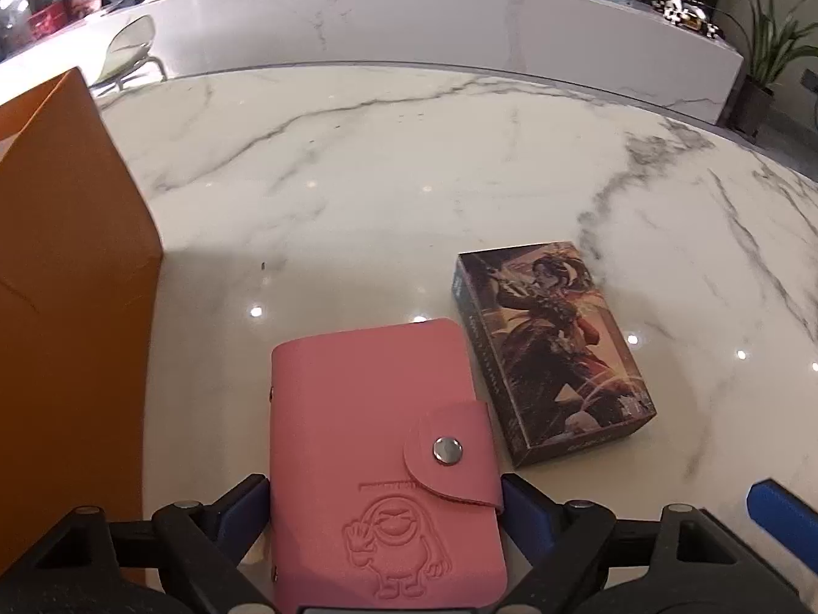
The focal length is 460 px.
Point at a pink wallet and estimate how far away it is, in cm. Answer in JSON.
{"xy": [376, 525], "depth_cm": 12.6}
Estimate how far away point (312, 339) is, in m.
0.158
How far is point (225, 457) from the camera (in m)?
0.167
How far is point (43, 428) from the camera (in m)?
0.105
